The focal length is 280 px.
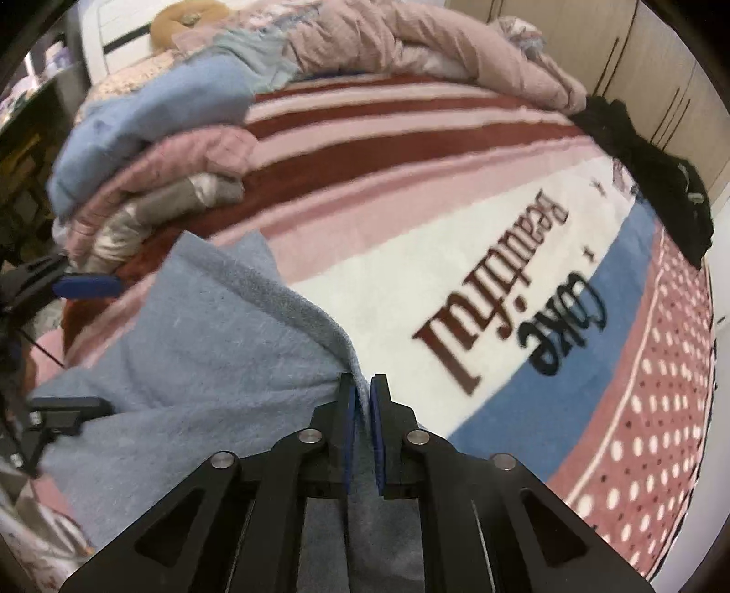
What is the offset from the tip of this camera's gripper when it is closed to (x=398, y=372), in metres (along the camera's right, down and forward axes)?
(0.024, 0.001, 0.036)

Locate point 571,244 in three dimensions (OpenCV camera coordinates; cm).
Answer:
(23.8, -7.3, 23.9)

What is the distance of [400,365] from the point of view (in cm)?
16.8

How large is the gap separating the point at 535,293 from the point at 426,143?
222mm

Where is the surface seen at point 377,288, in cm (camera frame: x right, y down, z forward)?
(1.3, -1.4, 19.2)

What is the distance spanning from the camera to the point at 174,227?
204 millimetres

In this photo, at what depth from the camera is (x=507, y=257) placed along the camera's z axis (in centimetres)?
21.8

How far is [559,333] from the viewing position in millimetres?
186

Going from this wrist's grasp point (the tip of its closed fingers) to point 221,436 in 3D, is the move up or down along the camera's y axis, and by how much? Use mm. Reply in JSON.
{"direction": "down", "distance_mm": 27}

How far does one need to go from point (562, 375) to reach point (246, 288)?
8.89 inches

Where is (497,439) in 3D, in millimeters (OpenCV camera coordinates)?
(87, 81, 146)

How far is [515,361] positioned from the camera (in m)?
0.173

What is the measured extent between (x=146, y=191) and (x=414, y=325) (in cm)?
24.2

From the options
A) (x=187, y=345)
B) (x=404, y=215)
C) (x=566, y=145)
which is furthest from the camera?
(x=566, y=145)

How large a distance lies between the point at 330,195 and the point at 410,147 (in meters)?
0.138

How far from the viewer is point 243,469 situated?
65mm

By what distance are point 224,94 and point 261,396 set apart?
0.759 feet

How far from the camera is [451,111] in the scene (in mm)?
375

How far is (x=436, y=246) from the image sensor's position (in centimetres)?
21.5

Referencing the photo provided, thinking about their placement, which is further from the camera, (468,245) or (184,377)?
(468,245)

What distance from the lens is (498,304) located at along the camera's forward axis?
7.67 inches

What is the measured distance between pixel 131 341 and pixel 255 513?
14.5 centimetres

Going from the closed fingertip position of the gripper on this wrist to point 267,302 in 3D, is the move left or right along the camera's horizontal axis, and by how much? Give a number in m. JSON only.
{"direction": "left", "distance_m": 0.049}

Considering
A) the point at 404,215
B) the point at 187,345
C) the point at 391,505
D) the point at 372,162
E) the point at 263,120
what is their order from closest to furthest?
the point at 391,505 → the point at 187,345 → the point at 404,215 → the point at 372,162 → the point at 263,120

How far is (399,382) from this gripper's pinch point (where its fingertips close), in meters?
0.041

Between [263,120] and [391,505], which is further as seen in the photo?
[263,120]

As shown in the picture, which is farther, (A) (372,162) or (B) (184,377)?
(A) (372,162)
